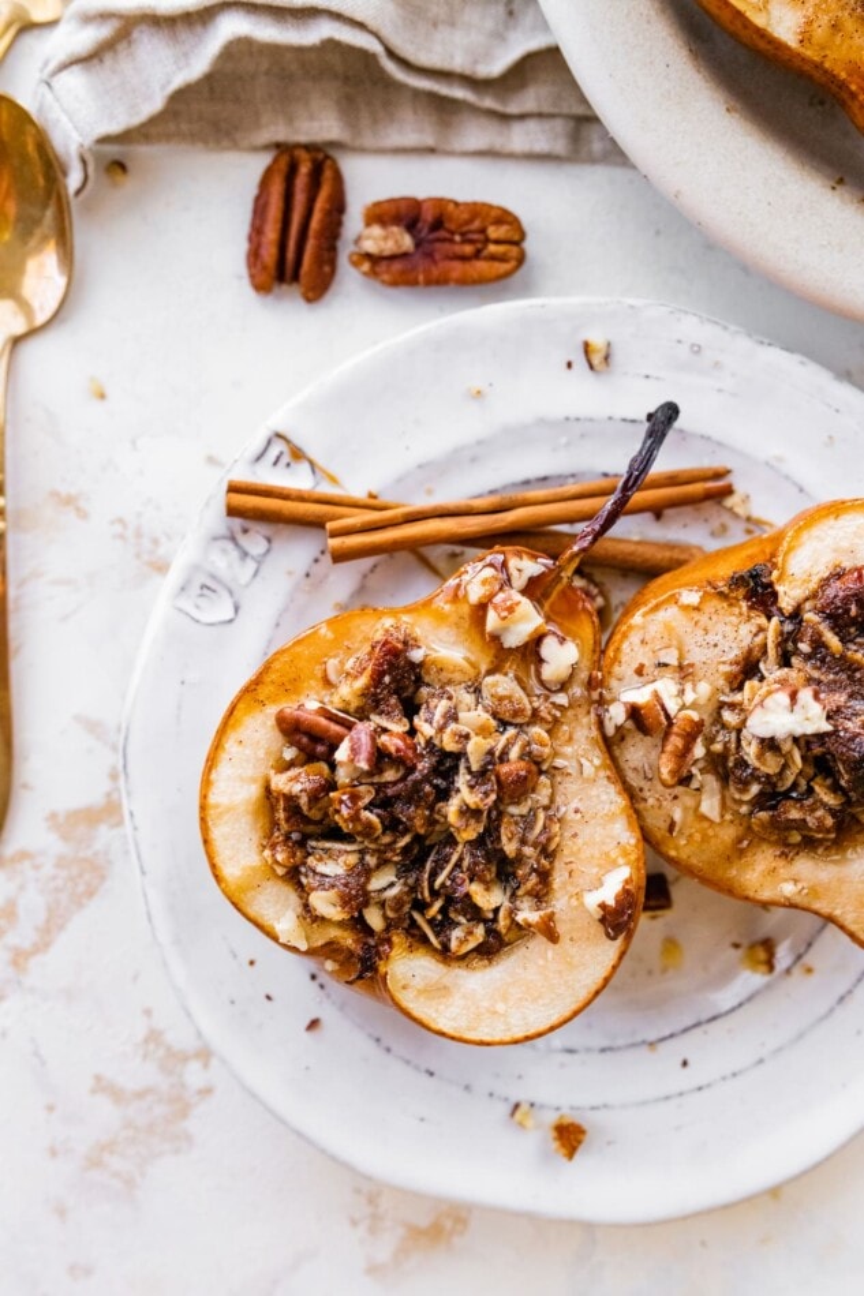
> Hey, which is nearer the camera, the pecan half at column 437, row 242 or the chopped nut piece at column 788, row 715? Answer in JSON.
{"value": "chopped nut piece"}
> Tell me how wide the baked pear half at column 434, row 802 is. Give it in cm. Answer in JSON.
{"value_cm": 7.7}
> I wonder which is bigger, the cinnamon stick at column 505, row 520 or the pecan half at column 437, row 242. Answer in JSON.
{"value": "cinnamon stick"}
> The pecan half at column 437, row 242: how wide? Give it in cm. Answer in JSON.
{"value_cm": 1.7}
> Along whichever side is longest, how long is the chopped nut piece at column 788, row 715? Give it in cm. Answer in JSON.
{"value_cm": 1.4}
